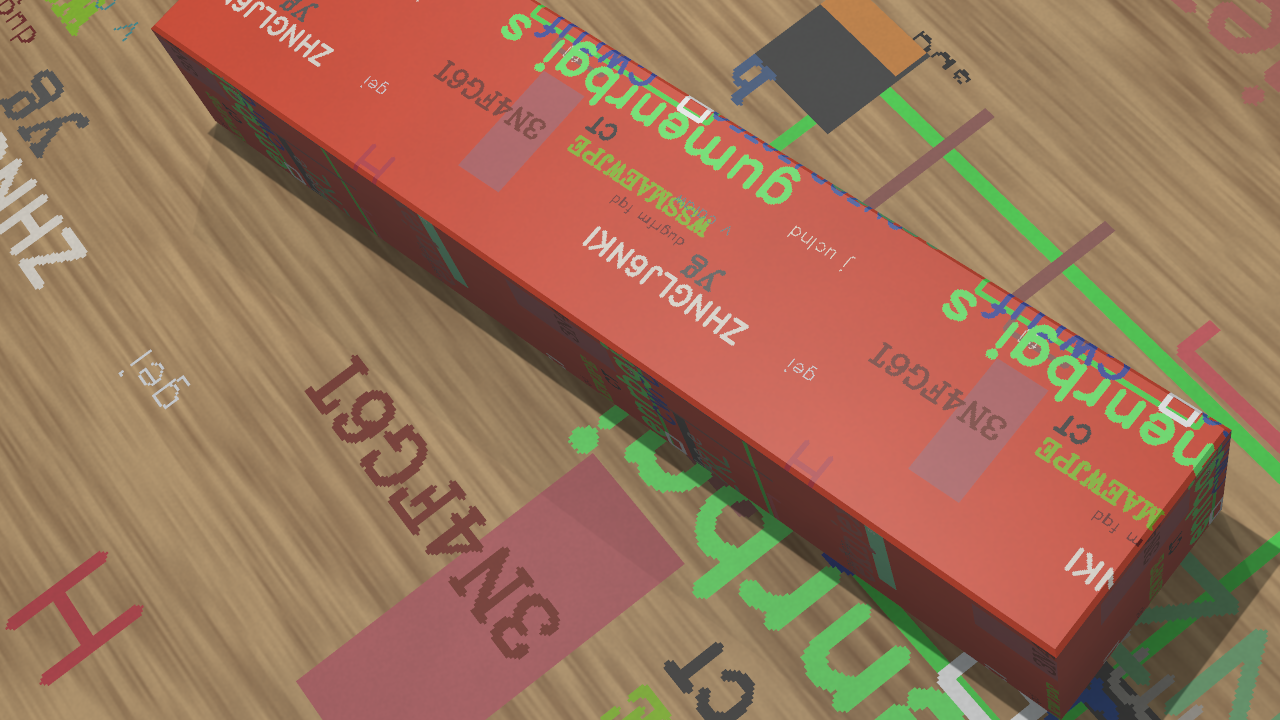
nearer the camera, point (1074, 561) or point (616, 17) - point (1074, 561)
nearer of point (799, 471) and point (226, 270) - point (799, 471)
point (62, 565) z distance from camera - 39.3 centimetres
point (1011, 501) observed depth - 32.6 centimetres
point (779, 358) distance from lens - 34.4 centimetres
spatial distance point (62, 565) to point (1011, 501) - 17.6 centimetres
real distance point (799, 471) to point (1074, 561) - 4.4 centimetres
